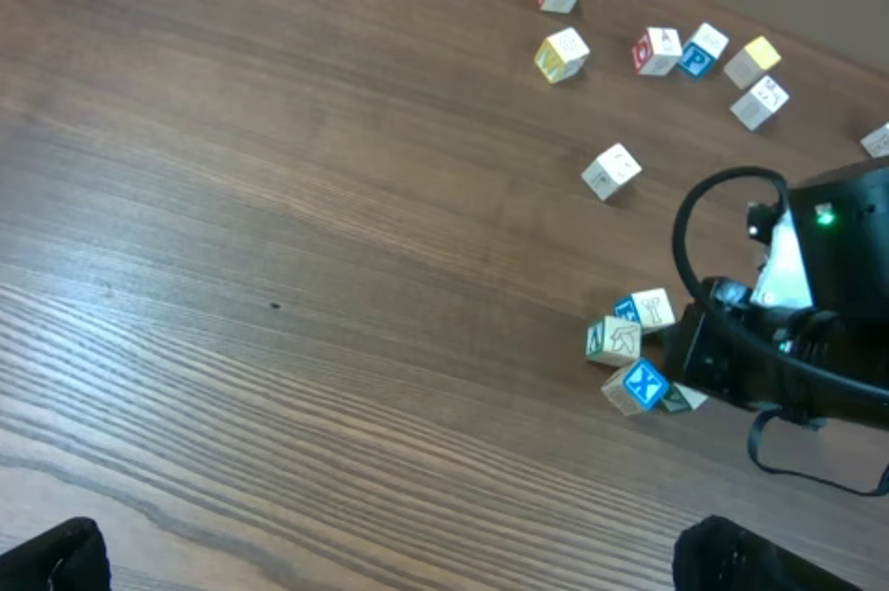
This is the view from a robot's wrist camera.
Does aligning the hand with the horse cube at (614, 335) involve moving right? yes
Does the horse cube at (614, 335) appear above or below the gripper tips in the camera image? above
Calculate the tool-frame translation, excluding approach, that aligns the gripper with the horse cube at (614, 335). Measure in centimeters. 15.9 centimeters to the right, 12.8 centimeters down
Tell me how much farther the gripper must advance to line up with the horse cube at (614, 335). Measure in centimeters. roughly 33.8 centimeters
